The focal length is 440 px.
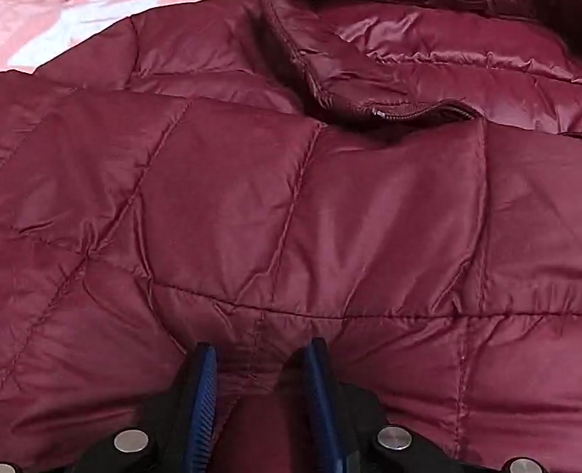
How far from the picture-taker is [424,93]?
0.193m

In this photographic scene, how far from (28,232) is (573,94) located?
0.864 feet

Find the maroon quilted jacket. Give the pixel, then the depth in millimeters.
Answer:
(326,212), 135 millimeters

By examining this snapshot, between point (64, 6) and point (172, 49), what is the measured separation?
0.181 metres

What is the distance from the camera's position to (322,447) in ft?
0.261

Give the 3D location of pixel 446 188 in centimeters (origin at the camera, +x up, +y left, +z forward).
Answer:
(1.5, -4.8, 13.0)

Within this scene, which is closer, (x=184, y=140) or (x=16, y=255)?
(x=16, y=255)

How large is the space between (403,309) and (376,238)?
24 mm

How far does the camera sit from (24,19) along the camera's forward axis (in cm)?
27.3

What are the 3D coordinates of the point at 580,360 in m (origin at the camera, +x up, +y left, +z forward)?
(-0.033, -0.079, 0.097)

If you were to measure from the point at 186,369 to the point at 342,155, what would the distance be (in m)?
0.088

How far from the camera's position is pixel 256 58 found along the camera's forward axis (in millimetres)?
201

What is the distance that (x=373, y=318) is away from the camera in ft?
0.380

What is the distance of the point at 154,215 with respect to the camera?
0.453 feet

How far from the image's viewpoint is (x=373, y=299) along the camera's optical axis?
0.388 ft

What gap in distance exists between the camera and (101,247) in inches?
5.17

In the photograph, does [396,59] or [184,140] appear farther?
[396,59]

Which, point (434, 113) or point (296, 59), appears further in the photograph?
point (296, 59)
